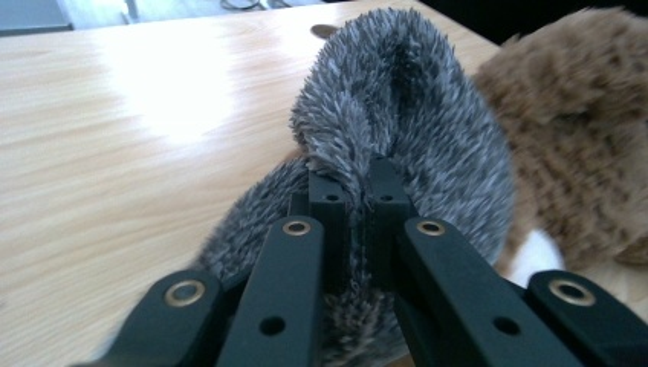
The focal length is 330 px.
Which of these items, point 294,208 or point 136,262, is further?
point 136,262

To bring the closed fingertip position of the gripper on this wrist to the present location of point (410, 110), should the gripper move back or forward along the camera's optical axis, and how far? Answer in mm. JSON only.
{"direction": "forward", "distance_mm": 32}

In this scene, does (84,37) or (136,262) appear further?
(84,37)

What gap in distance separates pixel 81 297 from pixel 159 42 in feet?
0.945

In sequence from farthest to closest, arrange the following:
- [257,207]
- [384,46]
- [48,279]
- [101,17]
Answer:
[101,17], [48,279], [384,46], [257,207]

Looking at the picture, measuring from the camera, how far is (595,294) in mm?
58

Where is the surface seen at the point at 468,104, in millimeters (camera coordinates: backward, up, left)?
(-136, 33, -59)

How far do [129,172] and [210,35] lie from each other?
0.224 meters

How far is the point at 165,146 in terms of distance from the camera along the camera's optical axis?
10.23 inches

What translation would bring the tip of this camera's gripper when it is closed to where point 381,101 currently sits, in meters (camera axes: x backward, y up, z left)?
(-0.030, 0.029, -0.019)

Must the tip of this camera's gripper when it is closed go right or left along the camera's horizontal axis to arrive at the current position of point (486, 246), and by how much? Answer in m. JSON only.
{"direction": "right", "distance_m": 0.052}

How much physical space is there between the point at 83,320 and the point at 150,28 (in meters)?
0.332

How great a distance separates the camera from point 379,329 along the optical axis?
3.52 inches

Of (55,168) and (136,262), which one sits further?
(55,168)

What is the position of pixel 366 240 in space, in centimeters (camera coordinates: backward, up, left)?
(-9.1, -1.6, -1.1)

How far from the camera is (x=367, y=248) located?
0.090 m

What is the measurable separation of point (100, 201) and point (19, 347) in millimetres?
90

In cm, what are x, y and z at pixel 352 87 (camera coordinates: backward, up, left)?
(-12.3, 3.6, -1.0)

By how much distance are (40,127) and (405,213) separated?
0.294 meters

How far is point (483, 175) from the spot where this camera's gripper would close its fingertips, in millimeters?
59

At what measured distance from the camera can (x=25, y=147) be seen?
237 mm

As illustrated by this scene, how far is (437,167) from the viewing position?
126 mm

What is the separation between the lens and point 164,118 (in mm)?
281

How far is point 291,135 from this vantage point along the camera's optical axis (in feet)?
0.962

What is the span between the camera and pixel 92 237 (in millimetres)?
200

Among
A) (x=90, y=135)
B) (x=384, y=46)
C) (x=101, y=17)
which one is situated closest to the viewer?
(x=384, y=46)

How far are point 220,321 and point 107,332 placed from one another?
0.490 feet
